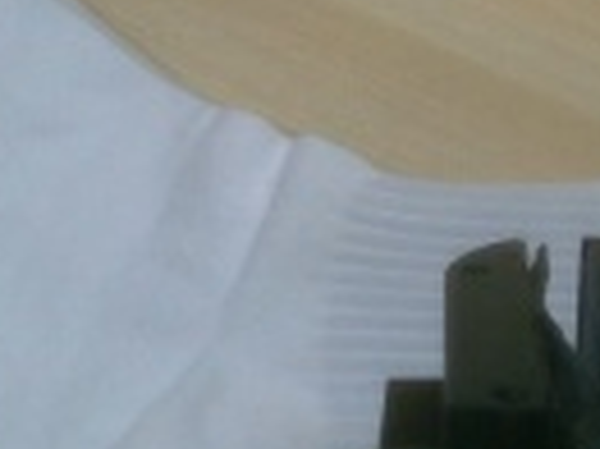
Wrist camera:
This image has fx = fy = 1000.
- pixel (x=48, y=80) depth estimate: 21cm.
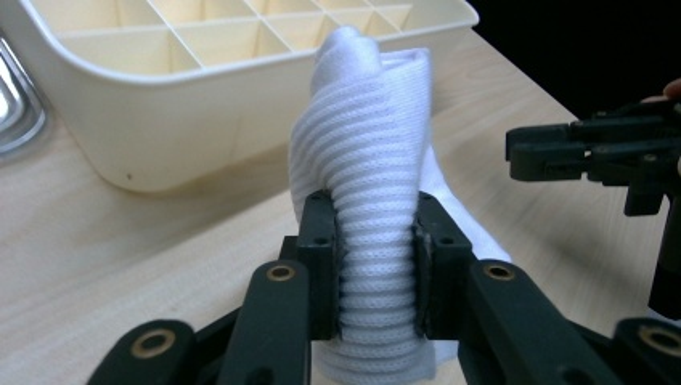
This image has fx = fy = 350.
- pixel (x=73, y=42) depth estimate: 15cm.
